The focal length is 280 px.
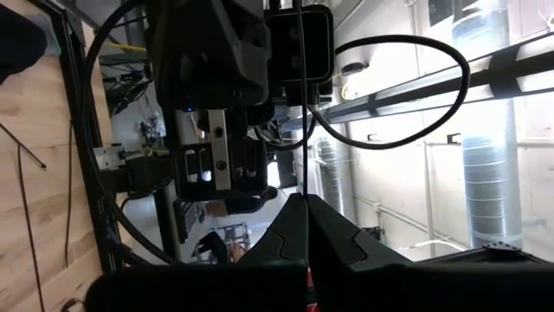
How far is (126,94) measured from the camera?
2.549 meters

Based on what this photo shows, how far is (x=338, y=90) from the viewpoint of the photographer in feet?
13.667

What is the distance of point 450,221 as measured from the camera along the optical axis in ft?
8.095

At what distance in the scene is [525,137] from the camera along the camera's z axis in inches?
68.04

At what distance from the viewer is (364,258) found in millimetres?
59

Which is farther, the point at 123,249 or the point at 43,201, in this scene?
the point at 123,249

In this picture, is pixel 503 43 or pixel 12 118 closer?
pixel 12 118

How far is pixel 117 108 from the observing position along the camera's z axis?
2.519 metres

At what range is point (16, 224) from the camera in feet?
1.355

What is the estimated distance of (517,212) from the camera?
5.436 ft

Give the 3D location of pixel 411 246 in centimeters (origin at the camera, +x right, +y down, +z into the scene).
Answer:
(138.9, 92.1, 292.0)

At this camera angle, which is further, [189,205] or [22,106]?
[189,205]

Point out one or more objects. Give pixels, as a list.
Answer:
- thin black strip (305, 130)

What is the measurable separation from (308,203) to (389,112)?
7.109ft

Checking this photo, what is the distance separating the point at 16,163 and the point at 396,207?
11.083 feet

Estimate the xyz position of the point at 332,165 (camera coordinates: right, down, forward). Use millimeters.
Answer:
(774, 92, 4052)

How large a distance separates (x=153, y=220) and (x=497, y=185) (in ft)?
6.084

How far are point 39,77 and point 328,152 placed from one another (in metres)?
3.769
